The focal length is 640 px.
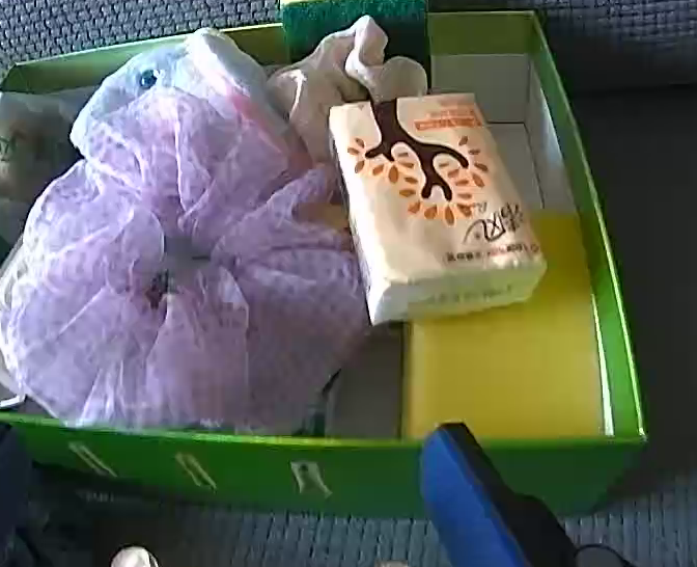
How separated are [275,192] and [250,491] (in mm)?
96

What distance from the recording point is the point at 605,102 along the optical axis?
32.6 cm

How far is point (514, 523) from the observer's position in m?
0.088

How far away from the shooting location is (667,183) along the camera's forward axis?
290 mm

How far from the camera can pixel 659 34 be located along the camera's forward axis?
281 millimetres

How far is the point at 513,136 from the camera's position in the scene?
0.311 meters

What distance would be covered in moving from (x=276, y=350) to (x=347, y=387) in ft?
0.101

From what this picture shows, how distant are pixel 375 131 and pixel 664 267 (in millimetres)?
152

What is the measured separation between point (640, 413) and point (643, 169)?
18.4cm

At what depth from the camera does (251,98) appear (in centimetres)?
22.6

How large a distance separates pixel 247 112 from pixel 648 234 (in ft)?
0.619

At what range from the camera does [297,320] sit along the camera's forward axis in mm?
190

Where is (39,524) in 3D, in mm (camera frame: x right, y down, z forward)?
(-103, 85, 190)

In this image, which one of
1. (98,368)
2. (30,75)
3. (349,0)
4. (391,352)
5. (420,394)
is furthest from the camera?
(30,75)

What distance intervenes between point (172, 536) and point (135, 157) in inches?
5.33

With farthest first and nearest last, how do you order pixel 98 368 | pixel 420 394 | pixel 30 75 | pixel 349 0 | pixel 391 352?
pixel 30 75, pixel 349 0, pixel 391 352, pixel 420 394, pixel 98 368

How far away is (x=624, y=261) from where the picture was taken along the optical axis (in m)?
0.266

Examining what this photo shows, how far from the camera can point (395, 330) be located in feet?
0.696

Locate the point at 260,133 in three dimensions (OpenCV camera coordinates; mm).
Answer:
(-28, -50, 207)

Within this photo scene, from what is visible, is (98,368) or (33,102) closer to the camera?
(98,368)

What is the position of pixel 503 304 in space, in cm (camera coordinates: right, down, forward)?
(4.8, 0.7, 19.4)

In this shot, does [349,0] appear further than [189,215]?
Yes

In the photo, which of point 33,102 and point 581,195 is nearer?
point 581,195
